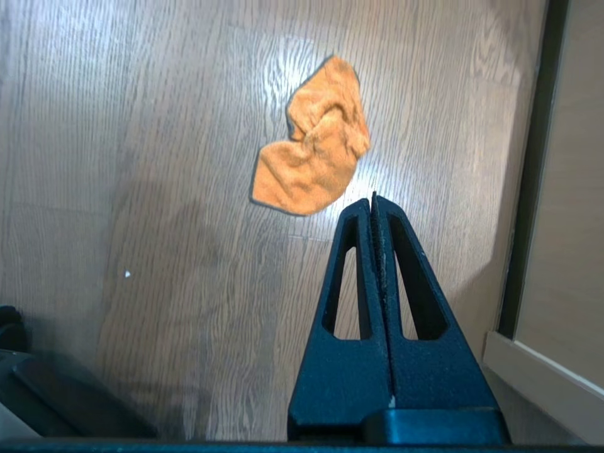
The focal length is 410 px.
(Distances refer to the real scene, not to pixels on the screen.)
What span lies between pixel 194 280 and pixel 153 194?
14.1cm

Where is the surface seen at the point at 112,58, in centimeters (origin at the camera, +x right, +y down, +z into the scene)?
(-27.1, -24.2, 59.2)

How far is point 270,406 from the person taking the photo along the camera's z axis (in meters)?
0.648

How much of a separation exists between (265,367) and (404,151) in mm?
414

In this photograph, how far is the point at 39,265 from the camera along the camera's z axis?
0.599 metres

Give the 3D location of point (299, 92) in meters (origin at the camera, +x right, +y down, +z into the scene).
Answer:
(-0.005, -0.207, 0.618)

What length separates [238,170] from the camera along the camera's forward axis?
62.2 centimetres

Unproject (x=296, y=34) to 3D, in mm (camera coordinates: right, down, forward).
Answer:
(-9, -298, 620)

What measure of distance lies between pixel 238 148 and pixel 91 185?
21.6cm

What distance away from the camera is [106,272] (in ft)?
1.997

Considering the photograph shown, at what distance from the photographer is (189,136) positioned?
611 millimetres

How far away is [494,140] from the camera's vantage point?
673 mm

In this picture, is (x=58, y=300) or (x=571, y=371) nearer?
(x=571, y=371)

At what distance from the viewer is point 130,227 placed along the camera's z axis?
0.609 metres

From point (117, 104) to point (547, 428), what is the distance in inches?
32.59

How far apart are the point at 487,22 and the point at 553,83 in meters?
0.159

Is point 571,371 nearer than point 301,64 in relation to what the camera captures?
Yes

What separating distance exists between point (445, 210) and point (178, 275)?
442 mm

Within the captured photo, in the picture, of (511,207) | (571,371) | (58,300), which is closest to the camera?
(571,371)

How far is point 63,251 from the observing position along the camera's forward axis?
602 millimetres

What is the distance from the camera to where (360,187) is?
645mm

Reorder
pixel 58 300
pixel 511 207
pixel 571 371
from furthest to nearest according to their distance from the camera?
pixel 511 207 → pixel 58 300 → pixel 571 371
